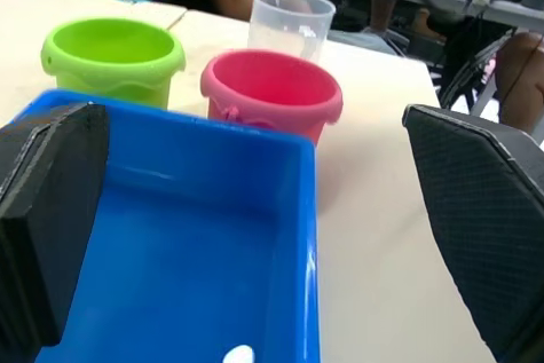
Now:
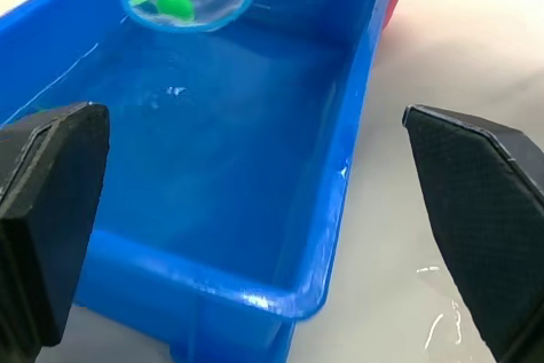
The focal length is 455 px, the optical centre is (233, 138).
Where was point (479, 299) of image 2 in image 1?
on the gripper
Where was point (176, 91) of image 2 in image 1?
hidden
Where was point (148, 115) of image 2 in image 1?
hidden
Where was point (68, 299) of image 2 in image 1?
on the gripper
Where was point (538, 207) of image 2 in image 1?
on the gripper
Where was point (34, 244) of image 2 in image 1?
on the gripper
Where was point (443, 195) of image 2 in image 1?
on the gripper
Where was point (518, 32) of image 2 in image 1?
hidden
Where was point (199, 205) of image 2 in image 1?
out of view
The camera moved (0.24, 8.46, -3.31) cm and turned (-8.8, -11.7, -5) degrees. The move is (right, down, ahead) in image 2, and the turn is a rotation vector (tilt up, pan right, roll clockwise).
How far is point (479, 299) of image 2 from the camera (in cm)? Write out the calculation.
In image 1: it moves with the camera, so can't triangulate
Estimated depth ≈ 7.5 cm
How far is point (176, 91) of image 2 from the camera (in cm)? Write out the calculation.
In image 1: hidden, so can't triangulate
Estimated depth ≈ 30.9 cm
